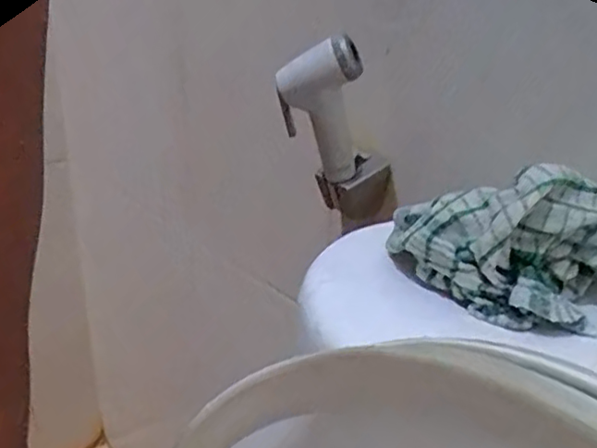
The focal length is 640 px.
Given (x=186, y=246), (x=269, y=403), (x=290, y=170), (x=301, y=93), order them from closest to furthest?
(x=269, y=403) → (x=301, y=93) → (x=290, y=170) → (x=186, y=246)

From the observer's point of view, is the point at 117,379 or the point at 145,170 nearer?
the point at 145,170

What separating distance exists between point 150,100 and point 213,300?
0.856 feet

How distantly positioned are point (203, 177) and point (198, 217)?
5.6cm

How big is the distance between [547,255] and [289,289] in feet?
1.23

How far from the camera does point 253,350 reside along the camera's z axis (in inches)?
28.89

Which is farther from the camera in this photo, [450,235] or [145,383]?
[145,383]

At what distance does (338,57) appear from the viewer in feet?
1.38

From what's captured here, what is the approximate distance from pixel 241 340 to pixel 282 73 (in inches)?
15.38

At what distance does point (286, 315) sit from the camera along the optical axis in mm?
663

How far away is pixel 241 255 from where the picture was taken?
715 mm

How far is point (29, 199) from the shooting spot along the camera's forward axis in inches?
10.59

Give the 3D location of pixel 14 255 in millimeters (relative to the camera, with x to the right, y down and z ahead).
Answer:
(-123, 14, 275)

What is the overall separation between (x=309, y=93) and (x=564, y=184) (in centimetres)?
20.7

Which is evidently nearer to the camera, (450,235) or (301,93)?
(450,235)

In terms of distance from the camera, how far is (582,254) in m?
0.28

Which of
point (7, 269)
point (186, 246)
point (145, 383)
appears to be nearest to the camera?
point (7, 269)

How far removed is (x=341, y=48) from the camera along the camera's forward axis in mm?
419

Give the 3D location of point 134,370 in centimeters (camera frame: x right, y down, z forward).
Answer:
(-30.8, 27.5, 119.1)

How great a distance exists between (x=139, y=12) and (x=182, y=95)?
0.12 m

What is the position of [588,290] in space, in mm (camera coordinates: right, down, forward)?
(134, 30, 293)

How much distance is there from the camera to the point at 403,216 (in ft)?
1.10

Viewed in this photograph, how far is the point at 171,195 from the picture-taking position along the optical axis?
804mm
